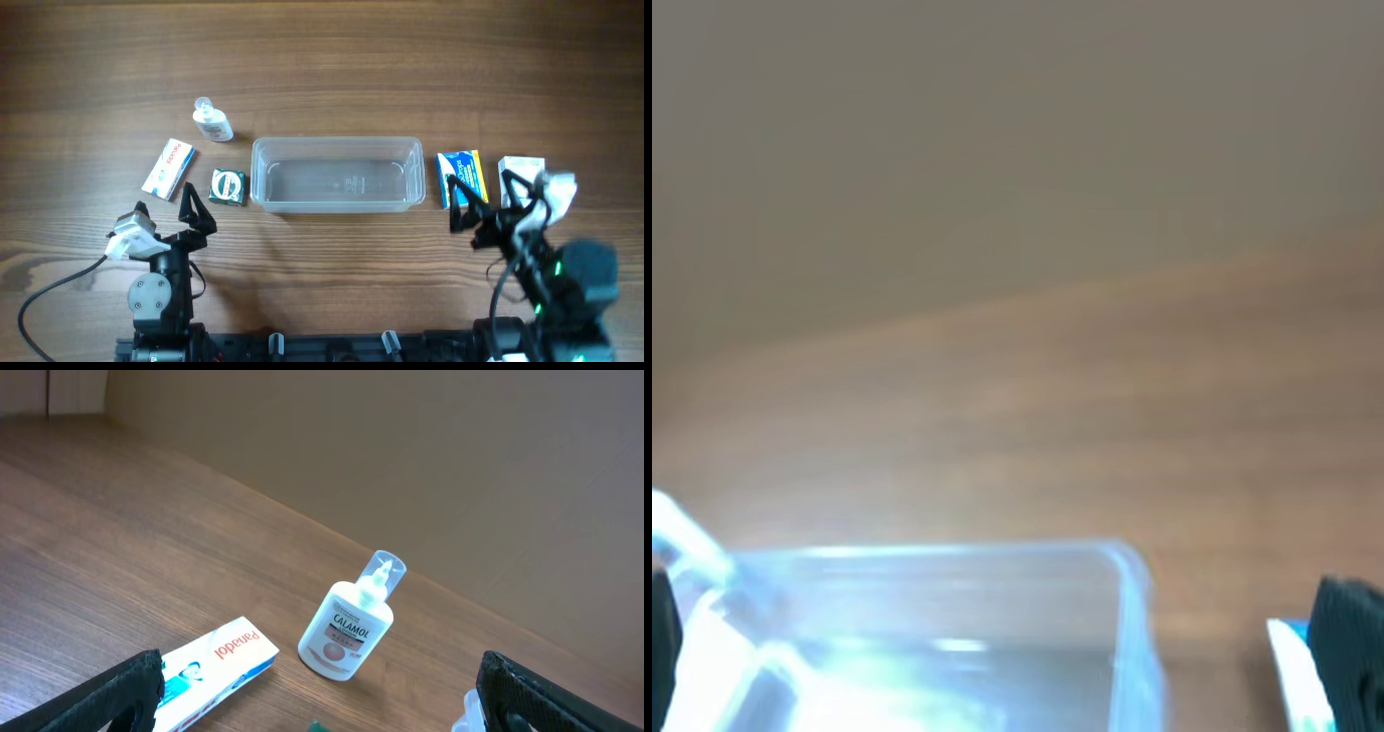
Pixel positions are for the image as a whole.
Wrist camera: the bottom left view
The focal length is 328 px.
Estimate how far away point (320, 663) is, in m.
0.317
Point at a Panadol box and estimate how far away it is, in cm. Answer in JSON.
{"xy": [216, 659], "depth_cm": 25.2}
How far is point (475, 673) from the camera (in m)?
0.440
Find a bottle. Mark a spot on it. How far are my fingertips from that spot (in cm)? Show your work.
Where the fingertips would meet: at (319, 667), depth ~ 9.5 cm
Bottle: at (351, 628), depth ~ 28.9 cm
Forward = object depth - fingertip depth = 28.9 - 9.5 = 19.4 cm
Right of the fingertips ~ 2.6 cm
Down from the fingertips ~ 3.4 cm
Distance = sqrt(forward**2 + right**2 + down**2) = sqrt(19.4**2 + 2.6**2 + 3.4**2) = 19.9 cm
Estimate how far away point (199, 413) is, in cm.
59.3
